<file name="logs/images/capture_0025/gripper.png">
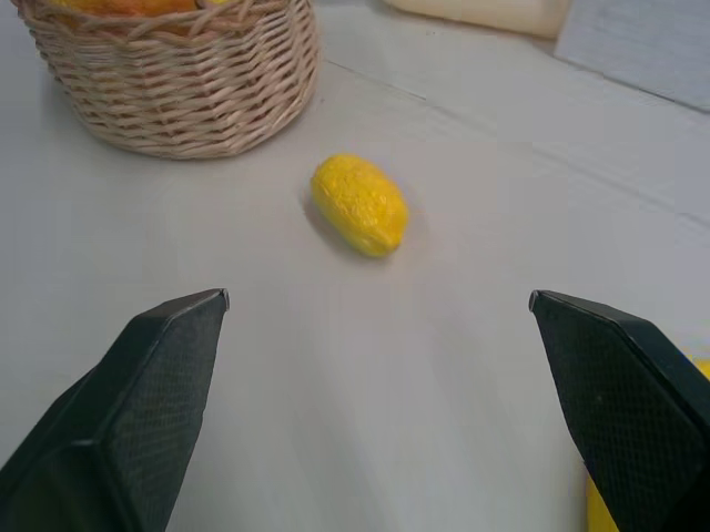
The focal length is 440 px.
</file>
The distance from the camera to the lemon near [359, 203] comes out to ten inches.
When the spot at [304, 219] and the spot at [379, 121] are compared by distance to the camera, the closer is the spot at [304, 219].
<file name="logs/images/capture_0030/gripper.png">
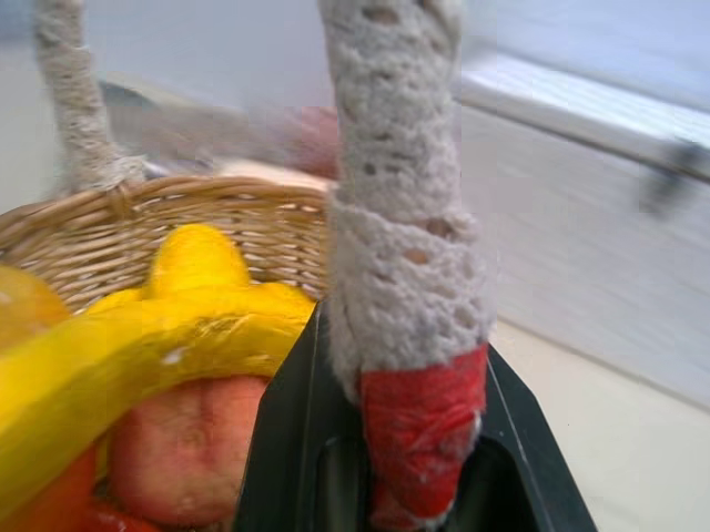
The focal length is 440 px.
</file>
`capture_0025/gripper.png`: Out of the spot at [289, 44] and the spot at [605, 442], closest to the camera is the spot at [605, 442].
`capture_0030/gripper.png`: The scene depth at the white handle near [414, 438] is two inches.
